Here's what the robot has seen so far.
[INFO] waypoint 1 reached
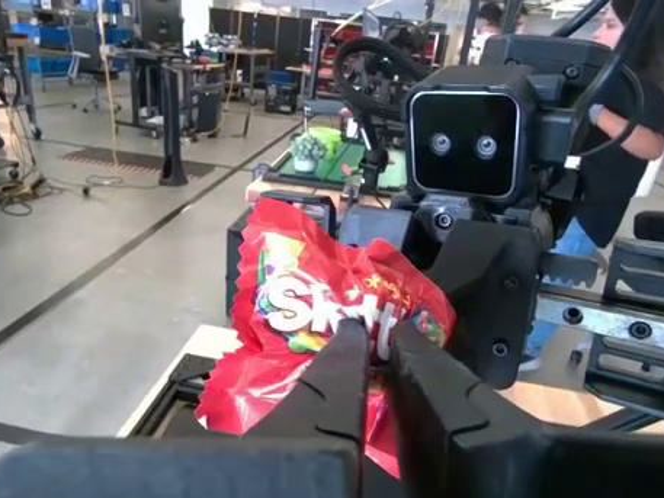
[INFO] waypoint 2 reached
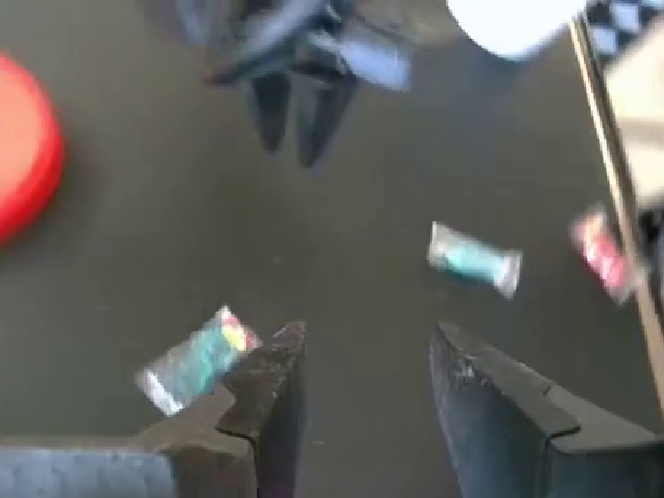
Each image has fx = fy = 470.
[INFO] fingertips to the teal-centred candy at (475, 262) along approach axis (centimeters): 26.7
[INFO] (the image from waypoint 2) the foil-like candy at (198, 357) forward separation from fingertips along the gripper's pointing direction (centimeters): 17.1
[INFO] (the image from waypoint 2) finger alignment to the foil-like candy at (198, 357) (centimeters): 9.9 left, 10.6 down
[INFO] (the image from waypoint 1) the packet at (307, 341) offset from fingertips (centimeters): 1.6 left, 0.2 up, 0.2 back
